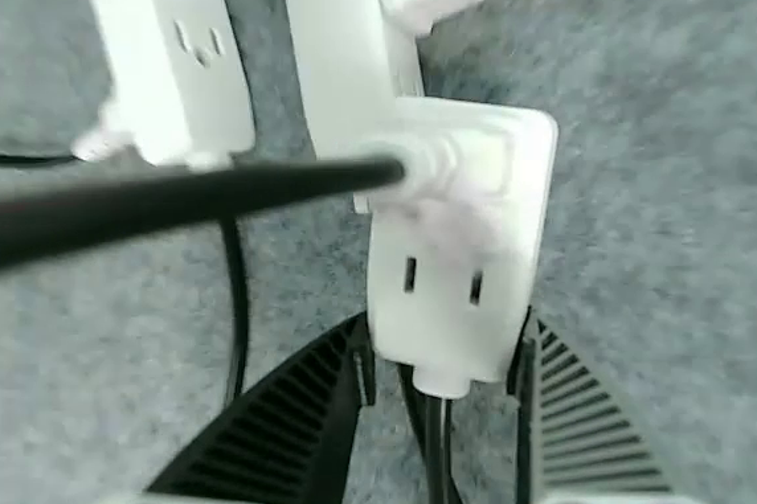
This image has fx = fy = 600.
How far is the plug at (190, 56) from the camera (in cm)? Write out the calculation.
Physical size ≈ 3.2 cm
Endpoints: (111, 74), (236, 46)
Size in the image = √((236 - 111)² + (74 - 46)²) = 128 px
Depth = focal length × physical size / size in the image = 600 × 3.2 / 128 = 15.0 cm
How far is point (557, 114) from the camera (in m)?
0.133
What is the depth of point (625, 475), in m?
0.081
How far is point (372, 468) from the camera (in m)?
0.159
